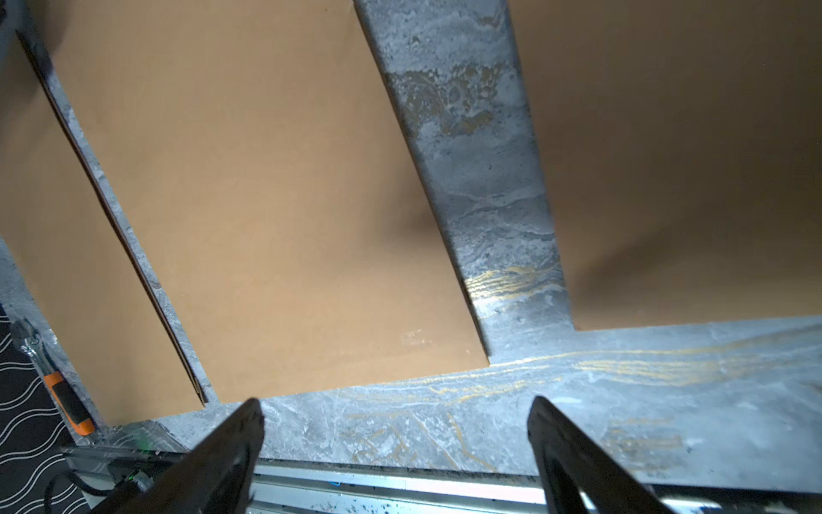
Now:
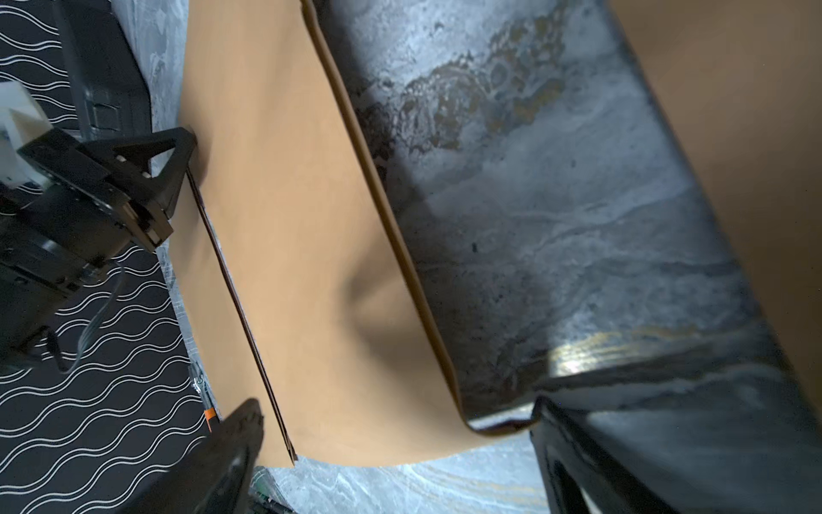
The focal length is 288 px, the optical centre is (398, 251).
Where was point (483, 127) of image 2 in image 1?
[438, 128]
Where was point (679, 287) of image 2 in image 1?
[530, 245]
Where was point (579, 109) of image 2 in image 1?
[498, 135]
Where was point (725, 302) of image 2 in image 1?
[546, 254]
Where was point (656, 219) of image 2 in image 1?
[525, 207]
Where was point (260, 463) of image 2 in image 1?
[147, 416]
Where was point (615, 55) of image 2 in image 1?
[522, 109]
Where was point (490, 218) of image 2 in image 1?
[434, 192]
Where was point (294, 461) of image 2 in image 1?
[205, 404]
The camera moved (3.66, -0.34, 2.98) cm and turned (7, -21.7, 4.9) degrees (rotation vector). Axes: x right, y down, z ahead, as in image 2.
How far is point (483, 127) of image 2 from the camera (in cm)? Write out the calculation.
Same point in image 1: (438, 128)
Lens distortion: small, but non-square pixels can throw off triangulation
Estimated depth ≈ 9.5 cm
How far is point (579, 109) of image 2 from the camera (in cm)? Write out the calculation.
Same point in image 1: (498, 135)
Lens distortion: small, but non-square pixels can throw off triangulation
Estimated depth ≈ 7.7 cm
